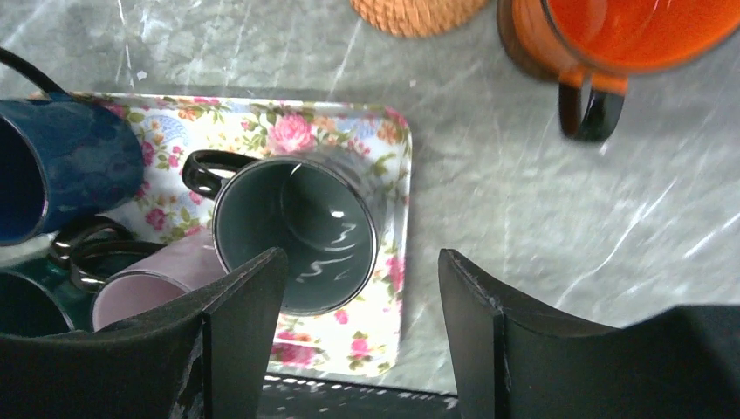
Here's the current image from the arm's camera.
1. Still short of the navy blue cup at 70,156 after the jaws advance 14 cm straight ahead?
no
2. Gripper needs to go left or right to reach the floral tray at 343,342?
The answer is left.
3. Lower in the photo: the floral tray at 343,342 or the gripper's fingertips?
The floral tray at 343,342 is lower in the photo.
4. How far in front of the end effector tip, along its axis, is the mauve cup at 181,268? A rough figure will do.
4 cm more.
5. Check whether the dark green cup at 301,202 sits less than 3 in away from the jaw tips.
no
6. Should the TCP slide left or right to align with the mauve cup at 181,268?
It's left for the mauve cup at 181,268.
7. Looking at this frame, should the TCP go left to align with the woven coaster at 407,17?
no
